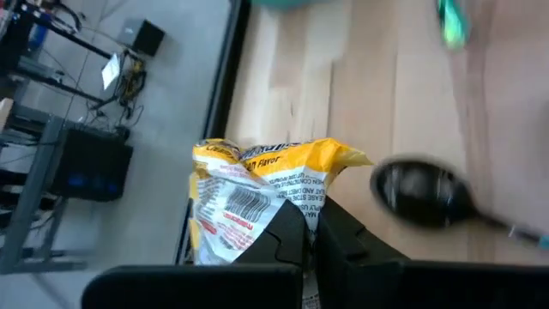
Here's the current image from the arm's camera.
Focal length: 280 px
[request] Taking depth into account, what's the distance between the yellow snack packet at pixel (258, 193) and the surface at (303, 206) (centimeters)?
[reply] That's roughly 2.4 centimeters.
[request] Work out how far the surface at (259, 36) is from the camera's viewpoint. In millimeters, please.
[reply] Somewhere near 326 millimeters.
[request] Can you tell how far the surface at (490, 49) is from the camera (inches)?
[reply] Looks like 6.9 inches.
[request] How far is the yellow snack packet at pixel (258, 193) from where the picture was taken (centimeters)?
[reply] That's 10.9 centimeters.
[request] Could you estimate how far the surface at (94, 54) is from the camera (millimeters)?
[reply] Around 3517 millimeters.
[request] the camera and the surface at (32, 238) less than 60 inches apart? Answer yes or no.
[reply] No
